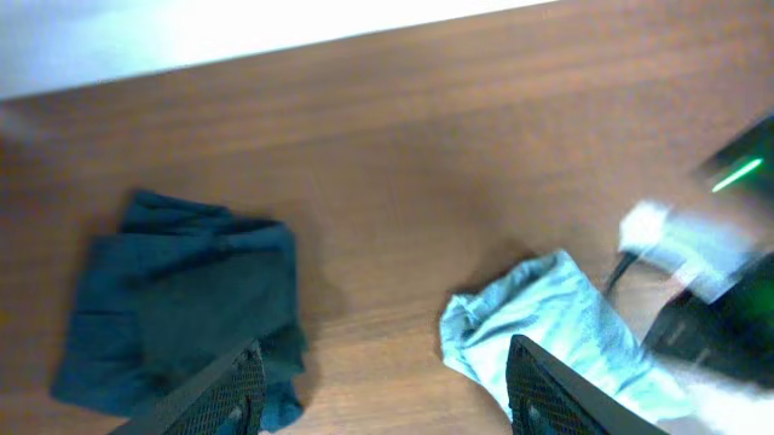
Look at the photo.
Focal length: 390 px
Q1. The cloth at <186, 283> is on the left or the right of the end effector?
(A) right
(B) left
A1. (B) left

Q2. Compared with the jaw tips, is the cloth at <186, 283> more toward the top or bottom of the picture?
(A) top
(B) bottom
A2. (A) top

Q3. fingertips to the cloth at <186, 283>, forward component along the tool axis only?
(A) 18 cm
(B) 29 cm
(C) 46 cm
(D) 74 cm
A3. (B) 29 cm

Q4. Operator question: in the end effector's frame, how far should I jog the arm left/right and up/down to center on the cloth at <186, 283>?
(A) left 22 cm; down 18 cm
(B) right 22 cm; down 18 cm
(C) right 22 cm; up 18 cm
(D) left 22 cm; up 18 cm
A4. (A) left 22 cm; down 18 cm

